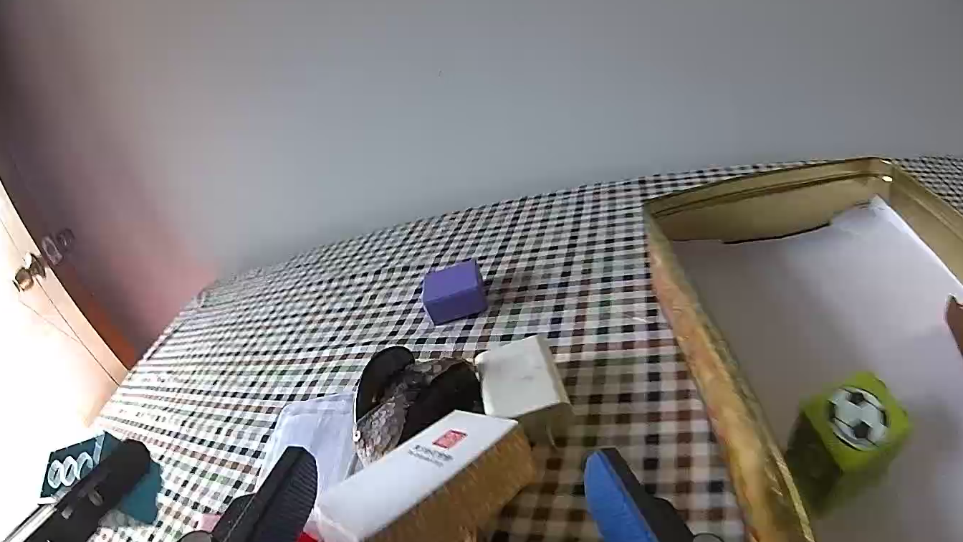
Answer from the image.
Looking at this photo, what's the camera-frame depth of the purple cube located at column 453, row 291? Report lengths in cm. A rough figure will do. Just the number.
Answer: 28
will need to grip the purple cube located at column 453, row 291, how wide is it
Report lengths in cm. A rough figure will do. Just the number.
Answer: 4
